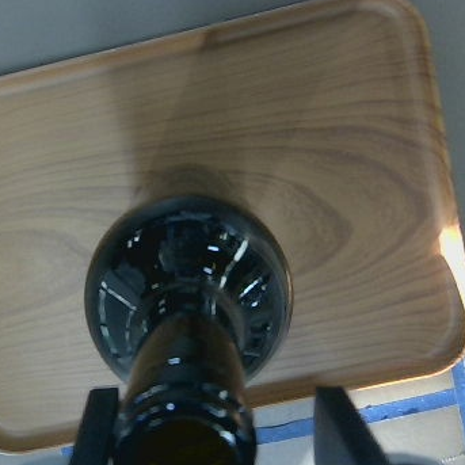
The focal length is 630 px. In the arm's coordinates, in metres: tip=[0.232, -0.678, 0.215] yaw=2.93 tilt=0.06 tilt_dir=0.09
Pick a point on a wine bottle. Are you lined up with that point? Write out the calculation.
Wine bottle: at (186, 292)
Going straight down, the gripper lands at: (210, 249)
Offset right in the image ≈ -0.009 m
Offset up in the image ≈ 0.027 m, ignoring height (the point only appears below the landing spot because of the viewpoint)
Image right, in the arm's axes = (cos(yaw), sin(yaw)) = (cos(2.93), sin(2.93)) = (-0.978, 0.210)
Image up, in the arm's axes = (-sin(yaw), cos(yaw)) = (-0.210, -0.978)
Move = offset right · image right + offset up · image up = -0.009 · (-0.978, 0.210) + 0.027 · (-0.210, -0.978) = (0.003, -0.028) m
Target = tip + move = (0.232, -0.678) + (0.003, -0.028) = (0.235, -0.706) m
Length of the move = √(0.003² + (-0.028)²) = 0.028 m
Lined up (within 0.02 m)? 0.028 ≥ 0.02, so no
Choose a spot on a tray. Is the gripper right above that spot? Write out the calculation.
Tray: at (44, 183)
Going straight down, the gripper lands at: (210, 249)
Offset right in the image ≈ -0.098 m
Offset up in the image ≈ 0.039 m
Image right, in the arm's axes = (cos(yaw), sin(yaw)) = (cos(2.93), sin(2.93)) = (-0.978, 0.210)
Image up, in the arm's axes = (-sin(yaw), cos(yaw)) = (-0.210, -0.978)
Move = offset right · image right + offset up · image up = -0.098 · (-0.978, 0.210) + 0.039 · (-0.210, -0.978) = (0.088, -0.059) m
Target = tip + move = (0.232, -0.678) + (0.088, -0.059) = (0.320, -0.737) m
Length of the move = √(0.088² + (-0.059)²) = 0.106 m
Lined up (within 0.02 m)? 0.106 ≥ 0.02, so no
